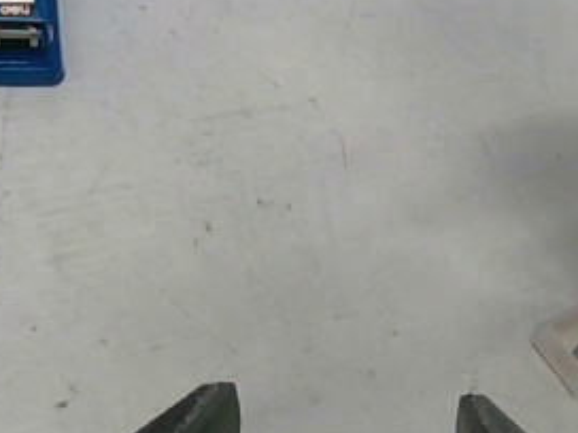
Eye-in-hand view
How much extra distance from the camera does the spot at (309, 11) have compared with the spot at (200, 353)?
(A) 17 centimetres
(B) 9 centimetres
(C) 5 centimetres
(B)
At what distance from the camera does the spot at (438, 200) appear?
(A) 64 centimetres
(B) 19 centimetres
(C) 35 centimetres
(C)
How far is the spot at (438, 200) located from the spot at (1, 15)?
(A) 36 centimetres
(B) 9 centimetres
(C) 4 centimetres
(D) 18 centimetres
(D)
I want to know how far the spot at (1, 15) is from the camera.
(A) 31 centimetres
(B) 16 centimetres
(A)
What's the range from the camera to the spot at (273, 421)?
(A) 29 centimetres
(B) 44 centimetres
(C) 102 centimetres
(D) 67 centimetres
(A)
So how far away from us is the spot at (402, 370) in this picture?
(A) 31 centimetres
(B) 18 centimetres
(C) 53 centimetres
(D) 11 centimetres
(A)
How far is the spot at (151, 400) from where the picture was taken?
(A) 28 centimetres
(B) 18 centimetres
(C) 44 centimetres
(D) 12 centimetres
(A)
